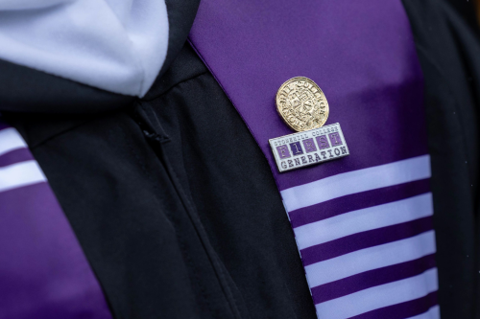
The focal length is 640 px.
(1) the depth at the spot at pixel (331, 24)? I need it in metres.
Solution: 0.405 m or so.
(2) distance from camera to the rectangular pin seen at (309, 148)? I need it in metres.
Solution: The rectangular pin seen at (309, 148) sits about 0.375 m away.
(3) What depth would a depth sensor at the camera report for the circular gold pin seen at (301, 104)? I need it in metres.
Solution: Somewhere near 0.380 m.
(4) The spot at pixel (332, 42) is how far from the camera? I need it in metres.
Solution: Its depth is about 0.401 m.
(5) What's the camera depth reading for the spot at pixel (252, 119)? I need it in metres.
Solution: Approximately 0.372 m.
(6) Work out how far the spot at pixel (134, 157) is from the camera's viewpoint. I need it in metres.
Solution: Somewhere near 0.342 m.
